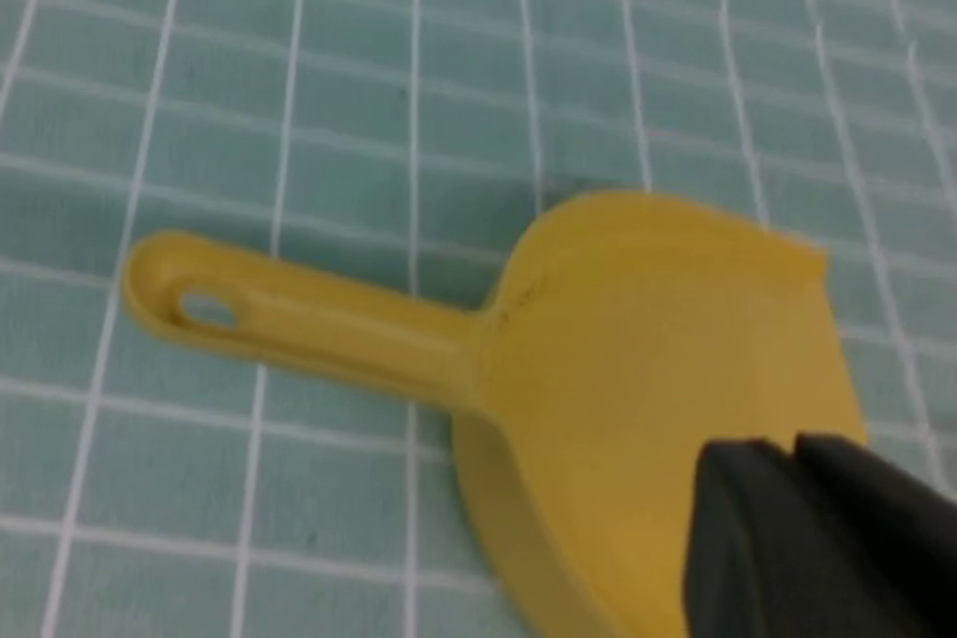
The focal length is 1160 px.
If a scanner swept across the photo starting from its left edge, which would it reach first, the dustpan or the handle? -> the handle
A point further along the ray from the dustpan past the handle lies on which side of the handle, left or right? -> left
